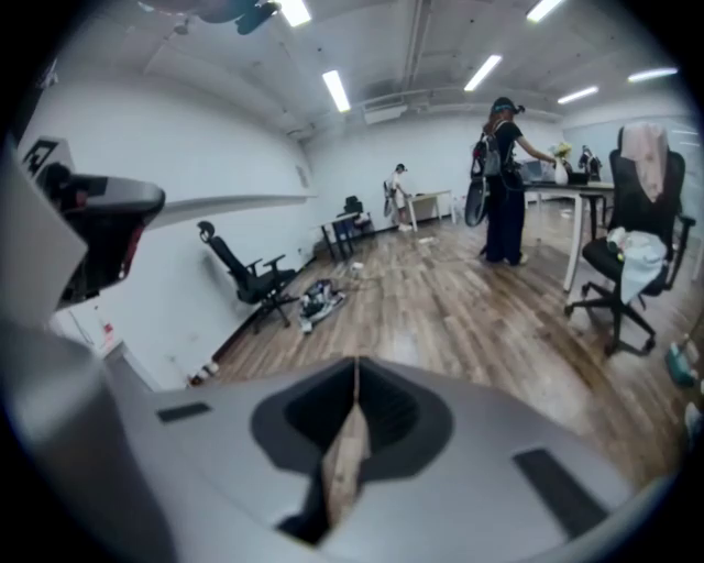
Between the point at <261, 302> and the point at <213, 332>, the lens is nearest to the point at <213, 332>.
Between the point at <407, 333> and the point at <253, 354>, the lens is nearest to the point at <407, 333>.
Between the point at <410, 265> and the point at <238, 372>, the lens is nearest to the point at <238, 372>.
The estimated depth of the point at <492, 211> from the camera is 1.25 m.
As the crow flies, the point at <253, 354> to the point at <238, 372> is 0.20 m.
